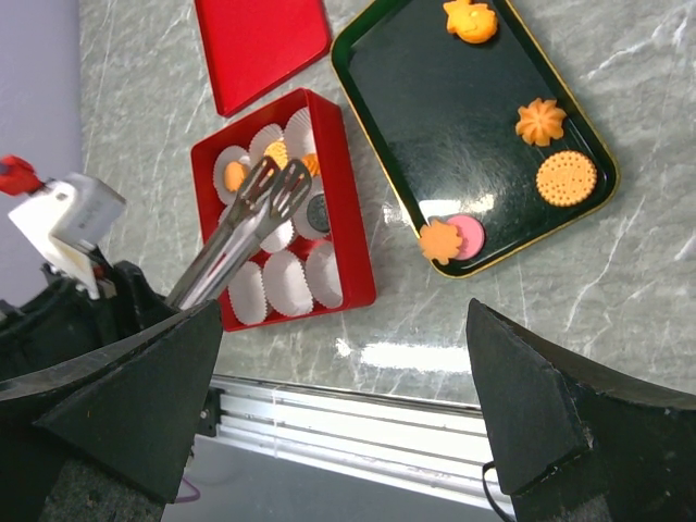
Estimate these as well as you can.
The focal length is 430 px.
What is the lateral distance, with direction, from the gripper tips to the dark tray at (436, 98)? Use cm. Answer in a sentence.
The off-center distance of the dark tray at (436, 98) from the gripper centerline is 8.7 centimetres to the right.

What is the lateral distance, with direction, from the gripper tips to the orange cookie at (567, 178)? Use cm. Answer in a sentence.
The off-center distance of the orange cookie at (567, 178) from the gripper centerline is 18.9 centimetres to the right.

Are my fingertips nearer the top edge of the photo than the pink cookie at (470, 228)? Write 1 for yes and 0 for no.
0.

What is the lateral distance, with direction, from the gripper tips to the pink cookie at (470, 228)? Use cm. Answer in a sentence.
The off-center distance of the pink cookie at (470, 228) from the gripper centerline is 11.6 centimetres to the right.

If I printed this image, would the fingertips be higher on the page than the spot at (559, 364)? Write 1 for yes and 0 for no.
1.

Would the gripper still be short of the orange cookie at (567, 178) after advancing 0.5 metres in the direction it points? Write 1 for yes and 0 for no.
0

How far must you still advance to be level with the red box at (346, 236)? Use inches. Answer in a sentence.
The axial distance from the jaws to the red box at (346, 236) is 9.1 inches.

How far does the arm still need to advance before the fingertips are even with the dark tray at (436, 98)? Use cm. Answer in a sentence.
Measured along the approach axis, the fingertips are short of the dark tray at (436, 98) by 33.5 centimetres.

